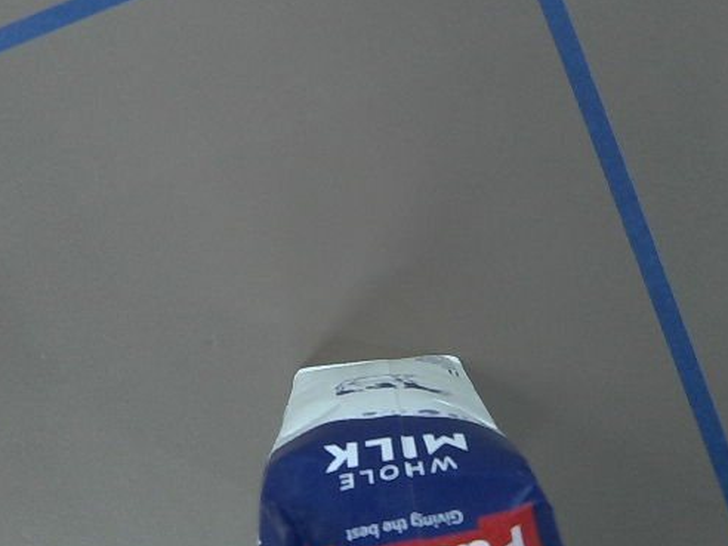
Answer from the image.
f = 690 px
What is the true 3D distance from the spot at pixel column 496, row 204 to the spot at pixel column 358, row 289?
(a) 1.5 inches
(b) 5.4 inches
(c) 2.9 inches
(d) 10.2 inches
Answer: c
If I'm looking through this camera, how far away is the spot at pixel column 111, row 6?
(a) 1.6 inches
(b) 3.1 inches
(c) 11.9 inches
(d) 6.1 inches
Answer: c
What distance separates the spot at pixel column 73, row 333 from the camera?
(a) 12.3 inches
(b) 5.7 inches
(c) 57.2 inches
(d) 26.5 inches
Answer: a
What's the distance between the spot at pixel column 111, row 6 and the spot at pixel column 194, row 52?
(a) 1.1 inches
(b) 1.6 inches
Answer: b
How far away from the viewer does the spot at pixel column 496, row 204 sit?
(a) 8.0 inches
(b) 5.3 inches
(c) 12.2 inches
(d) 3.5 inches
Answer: c
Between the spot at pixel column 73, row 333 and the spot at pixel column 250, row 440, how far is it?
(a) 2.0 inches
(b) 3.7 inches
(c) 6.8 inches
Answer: b
